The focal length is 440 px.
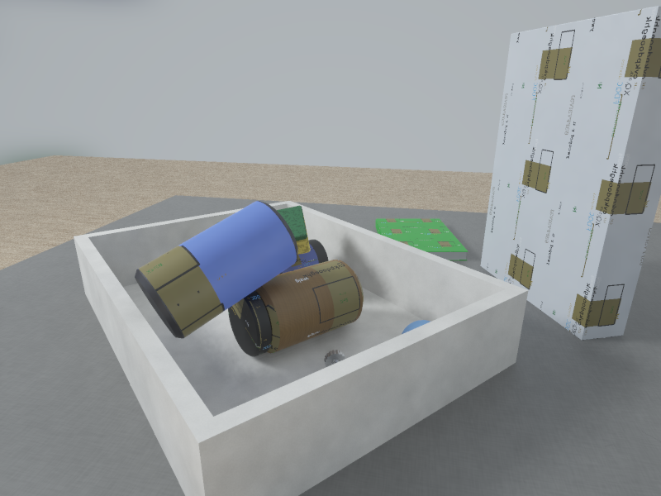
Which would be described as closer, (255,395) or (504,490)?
(504,490)

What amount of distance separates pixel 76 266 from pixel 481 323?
1.829 ft

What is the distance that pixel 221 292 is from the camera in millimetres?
345

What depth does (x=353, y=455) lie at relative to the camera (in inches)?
11.88

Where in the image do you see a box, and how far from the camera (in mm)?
(578, 168), 439 mm

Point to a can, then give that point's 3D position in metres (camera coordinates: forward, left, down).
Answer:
[217,267], at (0.342, 0.088, 0.015)

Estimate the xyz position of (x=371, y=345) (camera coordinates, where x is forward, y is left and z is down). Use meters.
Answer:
(0.436, -0.040, 0.096)

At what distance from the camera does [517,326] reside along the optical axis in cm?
39.6

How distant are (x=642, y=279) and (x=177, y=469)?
2.016 ft

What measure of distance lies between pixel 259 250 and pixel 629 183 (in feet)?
1.098

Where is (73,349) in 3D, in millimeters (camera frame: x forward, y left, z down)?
(432, 252, 99)

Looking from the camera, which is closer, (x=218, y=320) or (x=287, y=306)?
(x=287, y=306)

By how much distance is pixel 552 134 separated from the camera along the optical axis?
18.64 inches

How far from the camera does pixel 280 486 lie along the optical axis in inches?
10.49

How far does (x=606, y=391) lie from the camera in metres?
0.376

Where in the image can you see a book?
(424,236)

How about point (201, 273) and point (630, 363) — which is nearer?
point (201, 273)

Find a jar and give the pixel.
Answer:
(297, 307)

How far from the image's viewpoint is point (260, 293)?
39.8 centimetres

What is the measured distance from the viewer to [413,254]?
476mm

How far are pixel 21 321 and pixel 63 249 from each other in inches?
9.51
